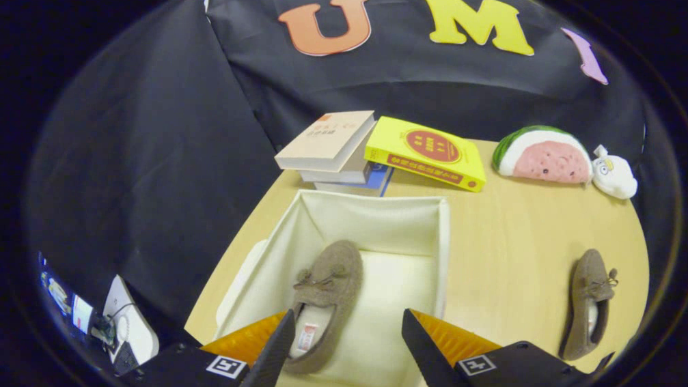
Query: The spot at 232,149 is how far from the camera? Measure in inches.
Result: 32.8
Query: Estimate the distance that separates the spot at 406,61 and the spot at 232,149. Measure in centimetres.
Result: 76.7
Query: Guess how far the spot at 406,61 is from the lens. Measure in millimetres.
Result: 579
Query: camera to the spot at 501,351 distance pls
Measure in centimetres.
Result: 5.0
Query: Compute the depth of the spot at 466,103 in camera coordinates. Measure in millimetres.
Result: 604
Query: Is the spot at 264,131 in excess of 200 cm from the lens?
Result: nope
